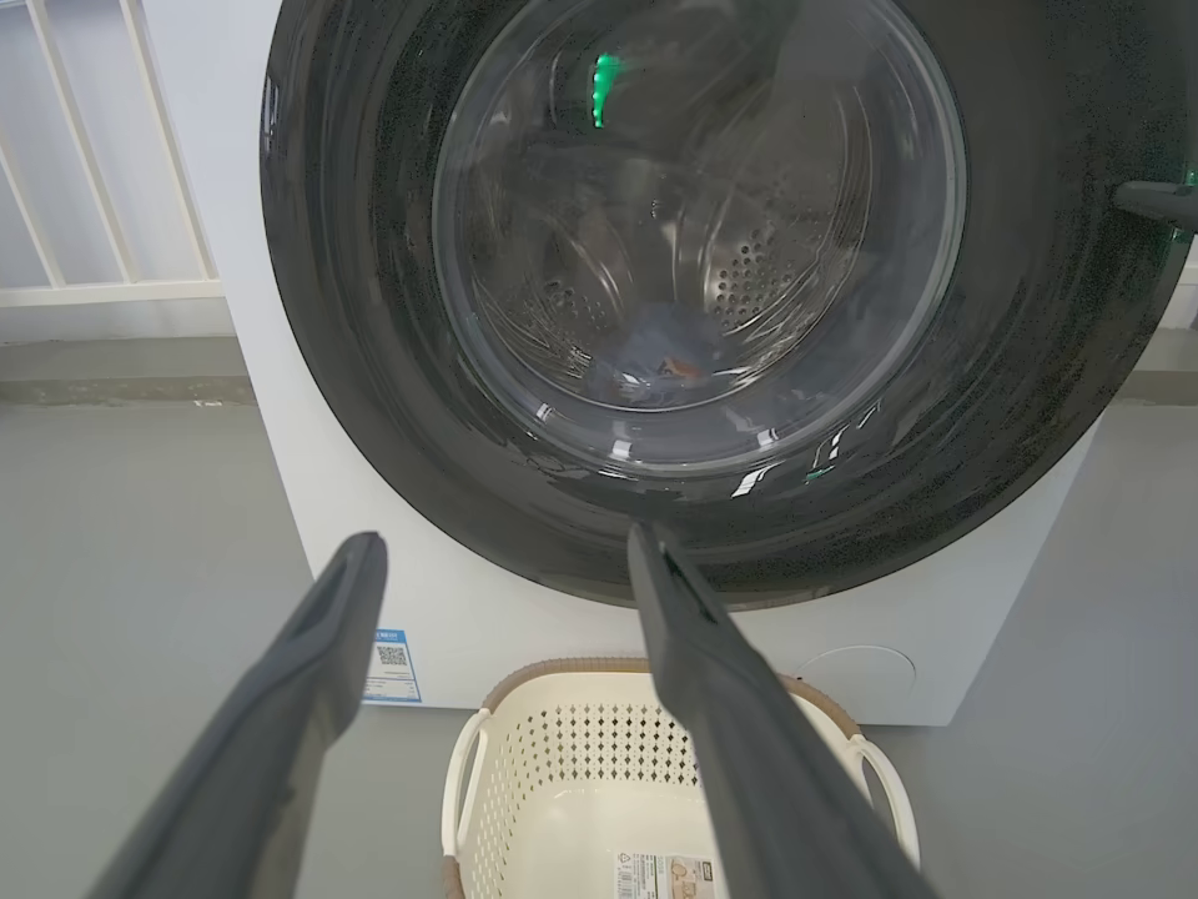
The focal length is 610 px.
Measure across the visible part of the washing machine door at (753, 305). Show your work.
Physical size: about 46.7 cm
Opposite edges: (283, 305), (1167, 305)
Size in the image = 1167 - 283 = 884 px
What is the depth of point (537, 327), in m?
0.41
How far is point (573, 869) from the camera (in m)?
0.47
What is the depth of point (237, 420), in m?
1.18
